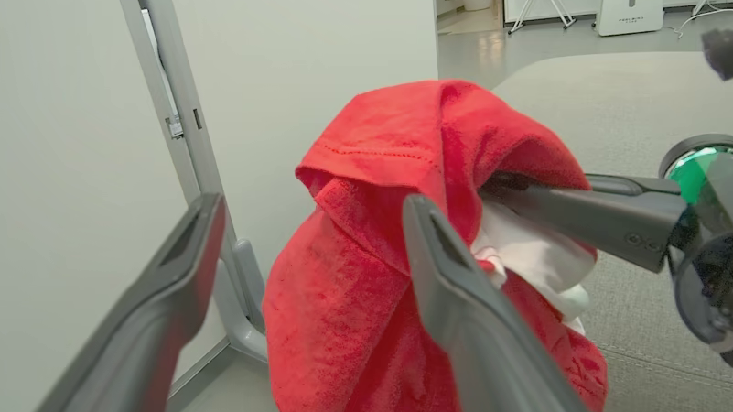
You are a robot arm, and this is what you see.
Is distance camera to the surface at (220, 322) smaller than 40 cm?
no
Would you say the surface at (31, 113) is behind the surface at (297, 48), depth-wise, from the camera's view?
no
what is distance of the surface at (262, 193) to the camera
about 82.8 cm
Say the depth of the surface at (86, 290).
about 56.3 cm
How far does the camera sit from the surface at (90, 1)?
about 51.4 cm
